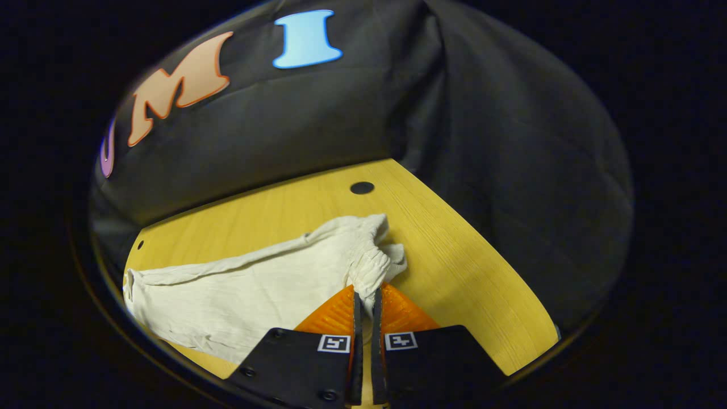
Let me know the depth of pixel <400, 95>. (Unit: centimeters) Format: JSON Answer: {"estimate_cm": 41.3}
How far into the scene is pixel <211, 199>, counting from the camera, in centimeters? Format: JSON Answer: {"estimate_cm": 37.1}
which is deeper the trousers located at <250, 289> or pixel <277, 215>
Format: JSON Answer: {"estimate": "pixel <277, 215>"}
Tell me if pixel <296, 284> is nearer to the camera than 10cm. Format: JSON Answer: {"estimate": false}
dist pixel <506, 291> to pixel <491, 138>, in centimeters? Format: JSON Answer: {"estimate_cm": 53.7}
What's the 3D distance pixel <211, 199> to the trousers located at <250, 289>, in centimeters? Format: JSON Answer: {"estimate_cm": 36.7}
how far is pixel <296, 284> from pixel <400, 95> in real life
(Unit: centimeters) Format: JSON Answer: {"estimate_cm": 55.5}
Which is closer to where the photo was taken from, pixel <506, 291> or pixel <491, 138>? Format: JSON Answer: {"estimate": "pixel <506, 291>"}
